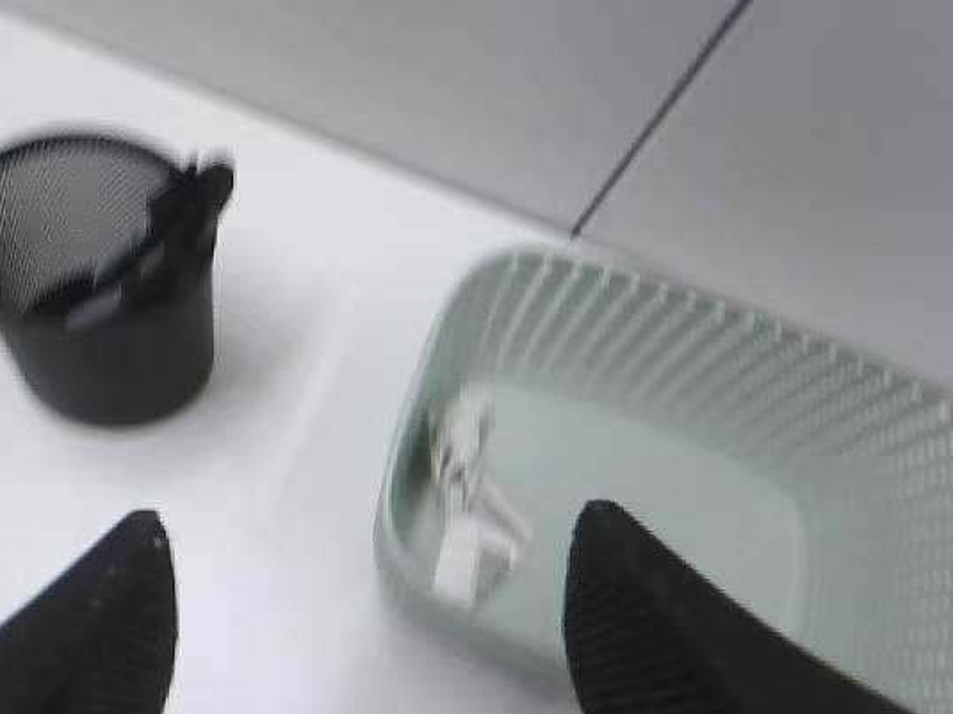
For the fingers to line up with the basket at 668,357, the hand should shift 12 cm right.
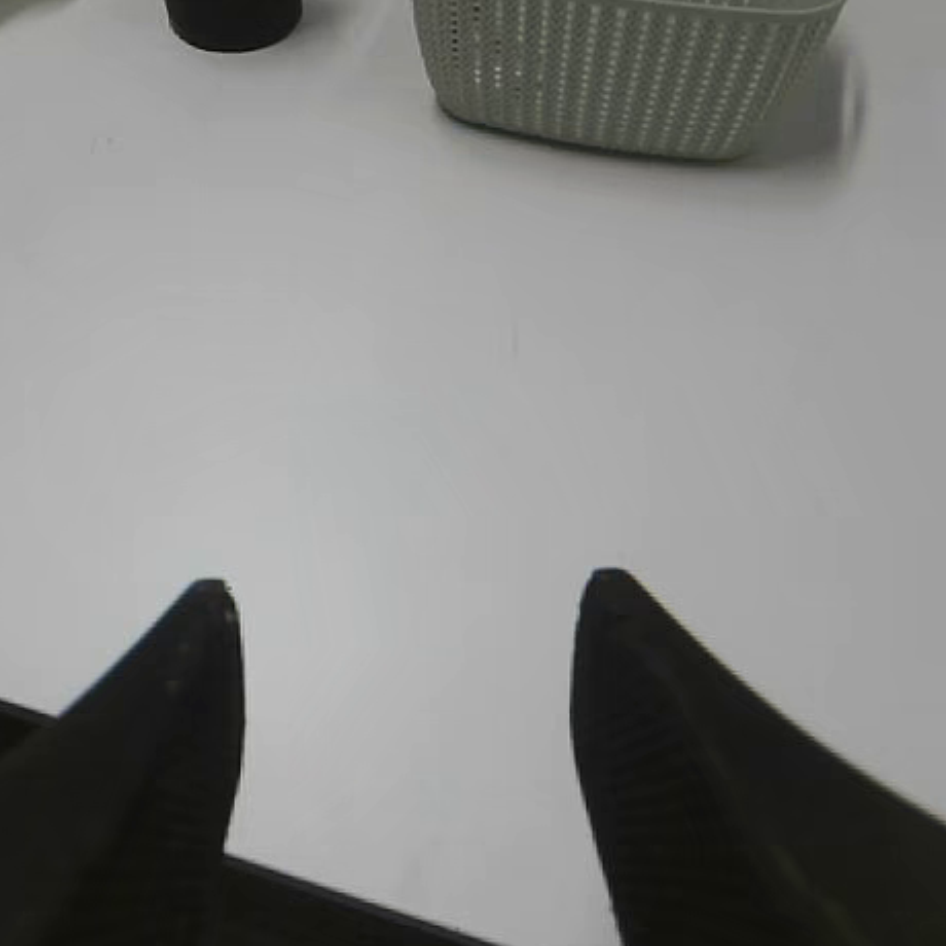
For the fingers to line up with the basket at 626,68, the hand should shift 11 cm right.
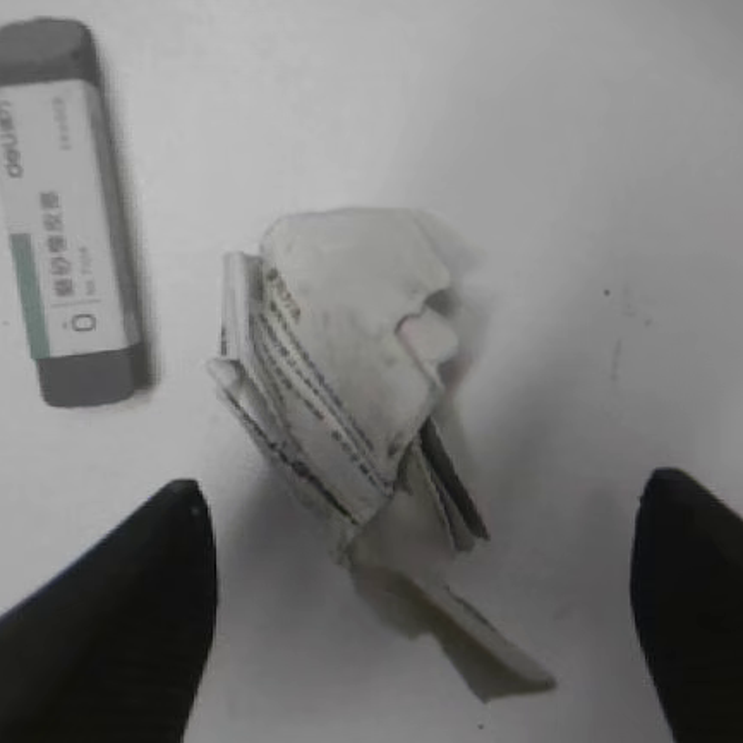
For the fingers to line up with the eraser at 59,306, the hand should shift 6 cm left.
